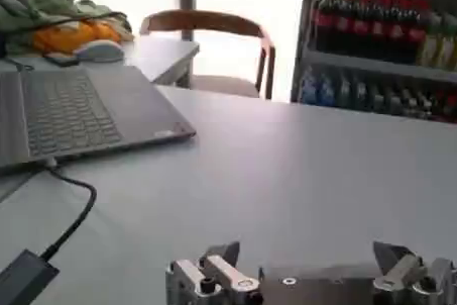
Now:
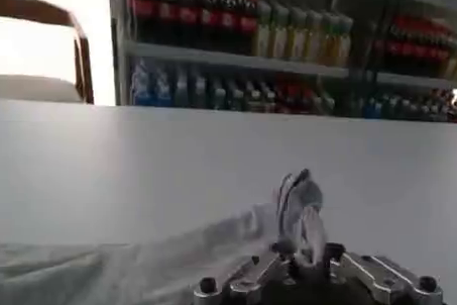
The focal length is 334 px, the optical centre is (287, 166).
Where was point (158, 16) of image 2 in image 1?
[335, 28]
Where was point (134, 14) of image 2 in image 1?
[315, 27]
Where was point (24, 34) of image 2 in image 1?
[222, 43]
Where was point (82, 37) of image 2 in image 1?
[270, 46]
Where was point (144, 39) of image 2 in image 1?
[321, 49]
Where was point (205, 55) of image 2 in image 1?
[371, 63]
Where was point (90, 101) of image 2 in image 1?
[269, 97]
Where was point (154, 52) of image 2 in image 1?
[327, 59]
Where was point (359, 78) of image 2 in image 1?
out of view
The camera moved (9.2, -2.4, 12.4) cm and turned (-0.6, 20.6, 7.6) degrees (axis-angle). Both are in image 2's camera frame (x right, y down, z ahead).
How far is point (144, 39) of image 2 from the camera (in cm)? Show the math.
In image 1: (321, 49)
Lens distortion: small
Corrected for the turn = (321, 49) rotated by (0.6, -20.6, -7.6) degrees = (182, 45)
Disparity in x = 182 − 144 = 38 px
Pixels from centre = 182 − 287 = -105 px
Depth = (focal length × move right − pixels from centre × move ahead) ÷ disparity = (334 × 9.2 − (-105) × 12.4) ÷ 38 = (3072.8 − (-1302)) ÷ 38 = 4374.8 ÷ 38 = 115.1 cm
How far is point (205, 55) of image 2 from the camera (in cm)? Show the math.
In image 1: (371, 63)
Lens distortion: small
Corrected for the turn = (371, 63) rotated by (0.6, -20.6, -7.6) degrees = (235, 59)
Disparity in x = 235 − 205 = 30 px
Pixels from centre = 235 − 287 = -52 px
Depth = (focal length × move right − pixels from centre × move ahead) ÷ disparity = (334 × 9.2 − (-52) × 12.4) ÷ 30 = (3072.8 − (-644.8)) ÷ 30 = 3717.6 ÷ 30 = 123.9 cm
